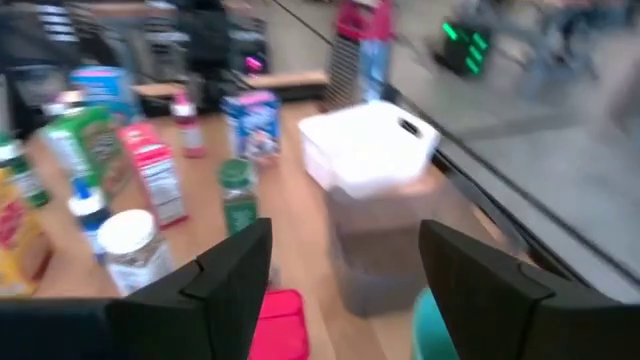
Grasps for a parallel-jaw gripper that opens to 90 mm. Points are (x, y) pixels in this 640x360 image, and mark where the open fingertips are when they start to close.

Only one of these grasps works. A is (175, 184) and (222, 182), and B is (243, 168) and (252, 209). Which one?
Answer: B

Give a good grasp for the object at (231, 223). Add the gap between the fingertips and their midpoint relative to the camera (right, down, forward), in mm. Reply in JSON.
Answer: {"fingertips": [[212, 192], [263, 185]], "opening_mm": 61, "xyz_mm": [-98, 13, 396]}

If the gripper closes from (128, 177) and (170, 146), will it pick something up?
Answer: Yes

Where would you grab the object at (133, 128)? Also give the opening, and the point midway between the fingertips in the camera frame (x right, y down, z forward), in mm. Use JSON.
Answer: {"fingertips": [[121, 176], [163, 137]], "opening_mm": 89, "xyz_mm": [-220, -29, 409]}

